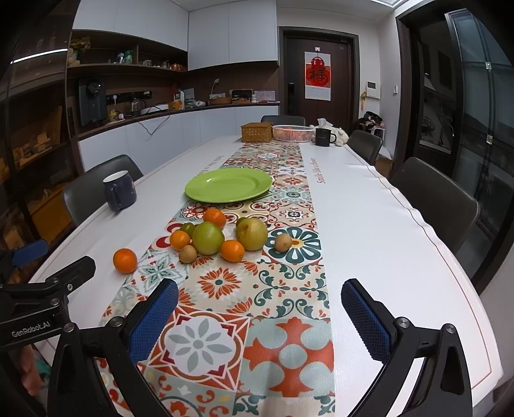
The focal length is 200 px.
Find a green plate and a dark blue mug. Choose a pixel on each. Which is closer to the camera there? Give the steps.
Green plate: pixel (229, 184), depth ~ 51.0 cm
Dark blue mug: pixel (119, 189), depth ~ 40.0 cm
Depths: 40.0 < 51.0
Closer: dark blue mug
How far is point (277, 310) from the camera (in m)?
0.211
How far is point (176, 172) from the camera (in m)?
0.645
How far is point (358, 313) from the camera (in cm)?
8.4
